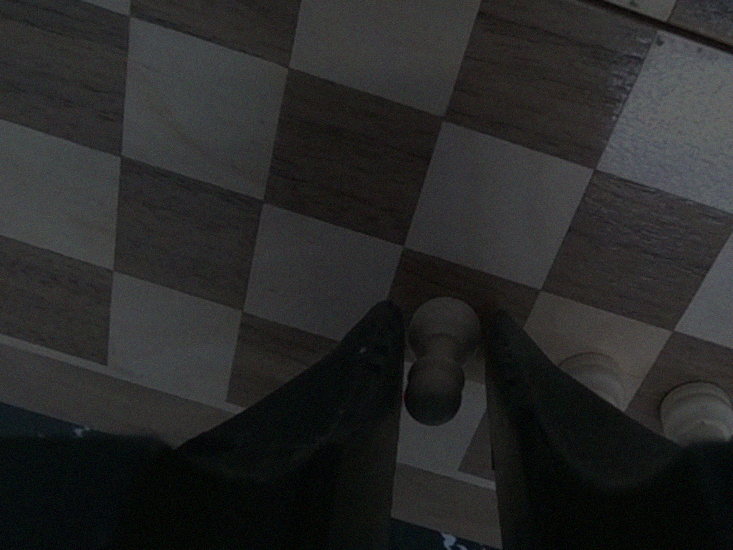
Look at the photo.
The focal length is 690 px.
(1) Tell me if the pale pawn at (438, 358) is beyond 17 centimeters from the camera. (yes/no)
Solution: no
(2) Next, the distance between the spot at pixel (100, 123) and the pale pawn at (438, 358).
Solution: 8.2 centimeters
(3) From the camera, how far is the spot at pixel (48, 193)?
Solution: 15.6 centimeters
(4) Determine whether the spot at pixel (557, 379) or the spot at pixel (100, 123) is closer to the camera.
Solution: the spot at pixel (557, 379)
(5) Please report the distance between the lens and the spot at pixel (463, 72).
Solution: 12.3 centimeters
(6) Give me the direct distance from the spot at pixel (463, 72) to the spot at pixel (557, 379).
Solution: 5.9 centimeters
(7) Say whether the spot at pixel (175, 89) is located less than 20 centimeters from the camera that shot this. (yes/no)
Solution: yes
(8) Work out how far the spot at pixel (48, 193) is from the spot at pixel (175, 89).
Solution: 4.1 centimeters
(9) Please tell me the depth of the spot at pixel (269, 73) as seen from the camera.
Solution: 13.1 centimeters
